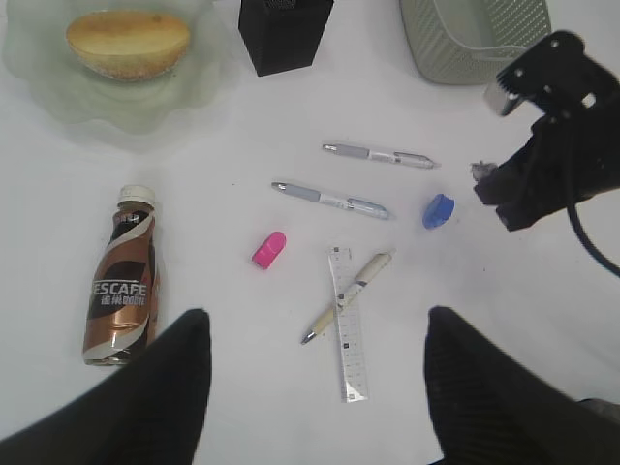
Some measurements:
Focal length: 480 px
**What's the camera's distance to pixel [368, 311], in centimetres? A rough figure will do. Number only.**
51

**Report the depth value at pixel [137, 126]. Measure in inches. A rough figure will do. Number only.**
20

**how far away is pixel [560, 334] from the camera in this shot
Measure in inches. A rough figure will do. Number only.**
22

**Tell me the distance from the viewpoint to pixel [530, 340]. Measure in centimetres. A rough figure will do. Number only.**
55

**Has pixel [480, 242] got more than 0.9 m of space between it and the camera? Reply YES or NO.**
NO

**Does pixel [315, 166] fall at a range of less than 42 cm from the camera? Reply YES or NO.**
NO

